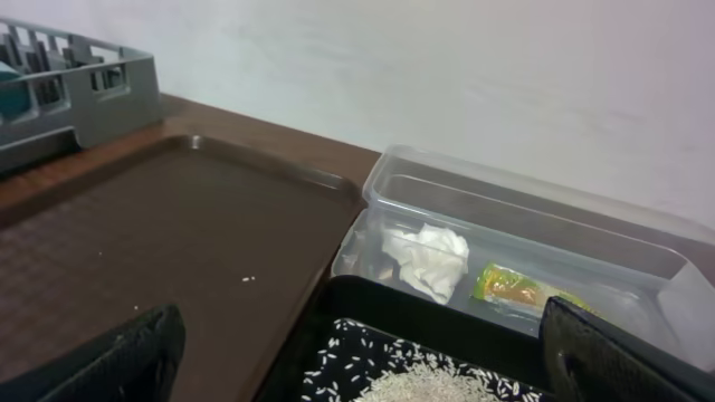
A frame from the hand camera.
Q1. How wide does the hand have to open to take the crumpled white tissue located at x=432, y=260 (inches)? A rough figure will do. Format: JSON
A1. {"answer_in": 3}

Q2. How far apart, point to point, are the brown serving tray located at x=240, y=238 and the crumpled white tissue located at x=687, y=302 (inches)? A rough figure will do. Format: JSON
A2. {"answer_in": 17}

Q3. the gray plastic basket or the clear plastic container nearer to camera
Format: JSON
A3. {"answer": "clear plastic container"}

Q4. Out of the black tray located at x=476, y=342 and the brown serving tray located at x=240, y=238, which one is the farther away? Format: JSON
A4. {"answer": "brown serving tray"}

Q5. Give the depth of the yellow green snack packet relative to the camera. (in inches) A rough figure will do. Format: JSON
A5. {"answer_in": 13}

